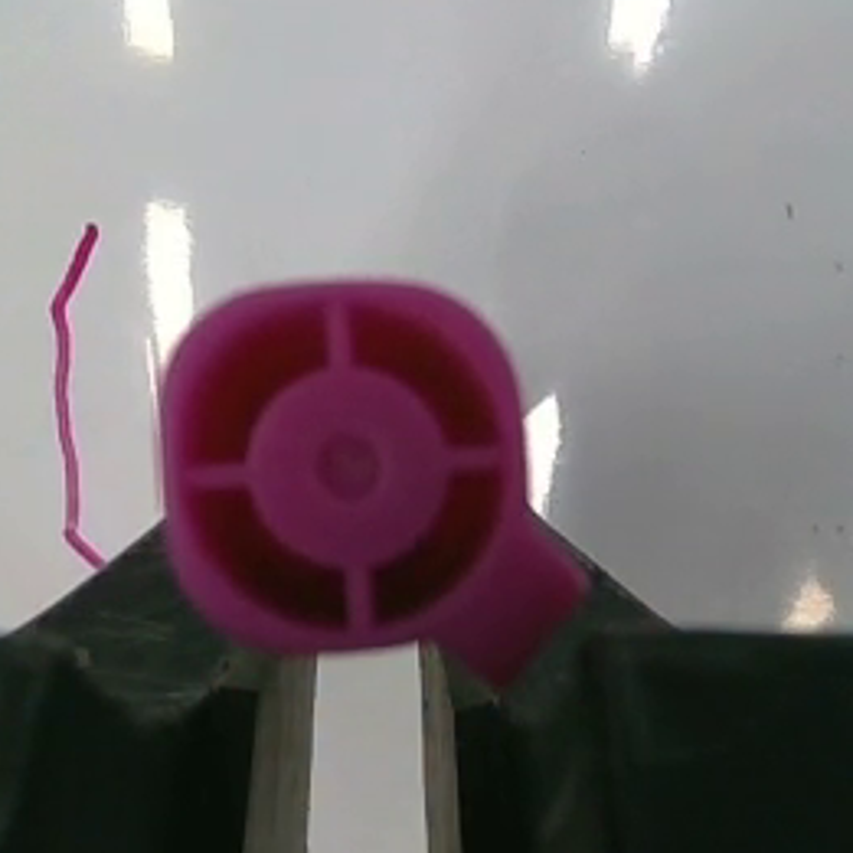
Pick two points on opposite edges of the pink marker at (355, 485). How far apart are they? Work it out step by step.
Actual size ~ 1.8 cm
Opposite edges: (165, 485), (524, 485)
Size in pixels = 524 - 165 = 359 px
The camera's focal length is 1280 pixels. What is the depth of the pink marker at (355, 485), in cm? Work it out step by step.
Depth = focal length * actual size / size in pixels = 1280 * 1.8 / 359 = 6.4 cm
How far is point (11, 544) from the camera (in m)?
0.232
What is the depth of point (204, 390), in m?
0.063
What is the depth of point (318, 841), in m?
0.215
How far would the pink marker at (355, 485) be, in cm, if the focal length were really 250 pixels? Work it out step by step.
Depth = focal length * actual size / size in pixels = 250 * 1.8 / 359 = 1.3 cm
